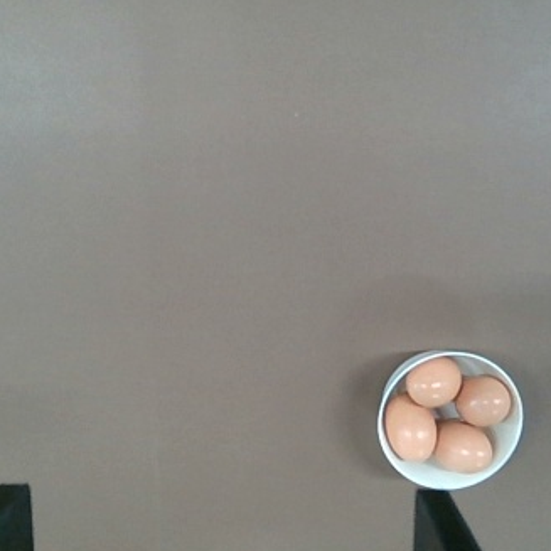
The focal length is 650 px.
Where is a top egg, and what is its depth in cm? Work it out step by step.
Pixel: (433, 381)
Endpoints: (410, 395), (459, 371)
Apparent span = √((459 − 410)² + (395 − 371)²) = 55 px
True span ≈ 4.4 cm
Depth = focal length × true span ÷ apparent span = 650 × 4.4 ÷ 55 = 52.0 cm
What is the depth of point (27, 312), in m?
0.555
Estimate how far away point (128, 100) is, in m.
0.528
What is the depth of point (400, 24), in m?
0.519
